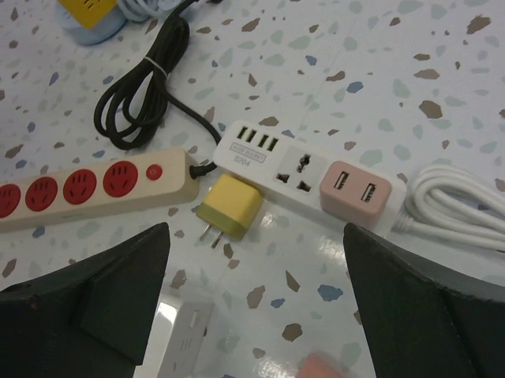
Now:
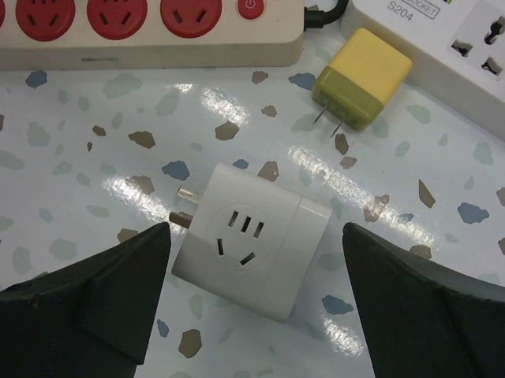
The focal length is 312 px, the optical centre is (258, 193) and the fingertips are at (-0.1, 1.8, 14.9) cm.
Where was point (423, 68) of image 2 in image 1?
[268, 192]
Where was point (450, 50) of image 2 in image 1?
[276, 180]
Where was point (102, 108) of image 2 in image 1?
[75, 246]
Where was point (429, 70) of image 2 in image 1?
[272, 193]
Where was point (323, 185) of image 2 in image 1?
[216, 283]
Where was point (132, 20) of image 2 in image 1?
[87, 192]
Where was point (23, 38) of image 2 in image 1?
[28, 211]
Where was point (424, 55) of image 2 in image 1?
[261, 186]
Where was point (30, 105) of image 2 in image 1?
[33, 250]
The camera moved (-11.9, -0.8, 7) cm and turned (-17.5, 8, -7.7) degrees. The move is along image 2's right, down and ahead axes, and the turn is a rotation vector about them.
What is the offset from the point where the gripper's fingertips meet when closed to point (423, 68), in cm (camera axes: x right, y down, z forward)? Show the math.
Same point in image 1: (268, 192)
Lens distortion: small
Corrected for the turn = (268, 192) rotated by (17.5, -8, 7.7) degrees = (230, 92)
Shift in x = 230 - 423 = -193 px
Pixels from centre = 230 - 258 = -28 px
Depth = (focal length * move right - pixels from centre * move ahead) / shift = (312 * (-11.9) - (-28) * 7) / (-193) = (-3712.8 - (-196)) / (-193) = -3516.8 / (-193) = 18.2 cm
Right of the camera ~ 9.8 cm
Down from the camera ~ -7.5 cm
From the fingertips = (right, down, depth) - fingertips = (9.8, -7.5, 18.2) - (-0.1, 1.8, 14.9) = (9.9, -9.3, 3.3) cm
Between the fingers? no
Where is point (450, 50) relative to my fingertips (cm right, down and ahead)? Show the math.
Same point in image 1: (276, 180)
Lens distortion: small
Corrected for the turn = (276, 180) rotated by (17.5, -8, 7.7) degrees = (240, 80)
Shift in x = 240 - 450 = -210 px
Pixels from centre = 240 - 258 = -18 px
Depth = (focal length * move right - pixels from centre * move ahead) / shift = (312 * (-11.9) - (-18) * 7) / (-210) = (-3712.8 - (-126)) / (-210) = -3586.8 / (-210) = 17.1 cm
Right of the camera ~ 10.8 cm
Down from the camera ~ -8.0 cm
From the fingertips = (right, down, depth) - fingertips = (10.8, -8.0, 17.1) - (-0.1, 1.8, 14.9) = (10.9, -9.8, 2.2) cm
Between the fingers? no
